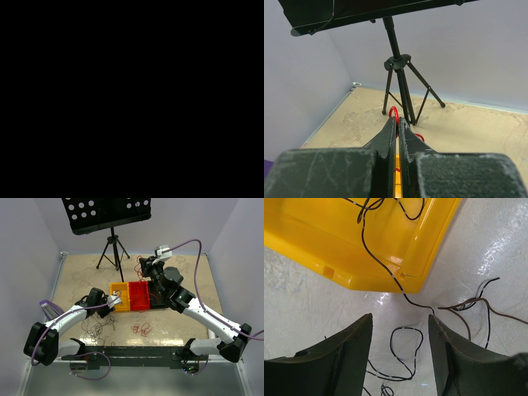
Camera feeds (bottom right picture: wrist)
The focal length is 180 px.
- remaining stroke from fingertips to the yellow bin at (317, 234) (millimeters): 58
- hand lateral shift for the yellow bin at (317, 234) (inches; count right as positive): -2.9
